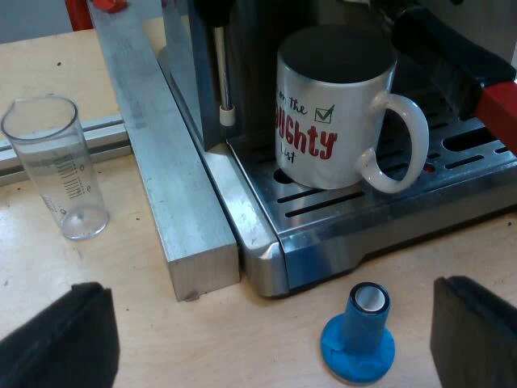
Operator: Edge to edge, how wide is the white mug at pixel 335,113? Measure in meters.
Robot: approximately 0.100m
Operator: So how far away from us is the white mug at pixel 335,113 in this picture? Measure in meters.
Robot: approximately 0.324m
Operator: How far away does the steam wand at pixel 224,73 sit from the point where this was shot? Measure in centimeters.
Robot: approximately 36.5cm
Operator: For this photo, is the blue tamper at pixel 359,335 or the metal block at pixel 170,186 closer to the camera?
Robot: the blue tamper
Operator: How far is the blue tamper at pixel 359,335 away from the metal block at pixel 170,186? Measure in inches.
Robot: approximately 7.3in
